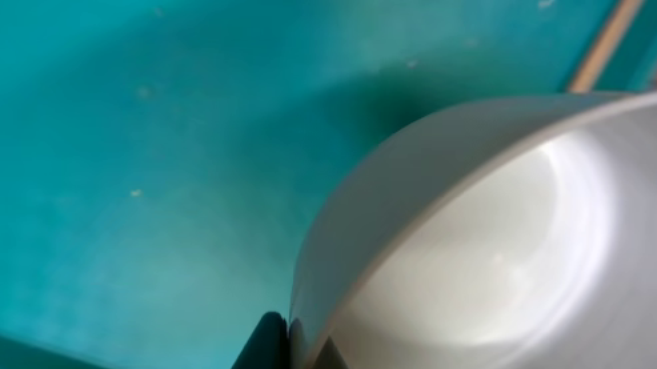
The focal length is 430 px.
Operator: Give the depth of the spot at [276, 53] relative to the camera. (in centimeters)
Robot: 17.5 cm
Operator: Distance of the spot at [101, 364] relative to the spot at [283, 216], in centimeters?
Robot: 12.7 cm
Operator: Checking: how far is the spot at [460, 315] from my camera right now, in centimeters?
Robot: 14.2 cm
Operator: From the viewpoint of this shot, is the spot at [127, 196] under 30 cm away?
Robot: yes
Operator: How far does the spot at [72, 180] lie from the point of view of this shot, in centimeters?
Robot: 18.5 cm
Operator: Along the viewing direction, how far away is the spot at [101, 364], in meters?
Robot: 0.215 m
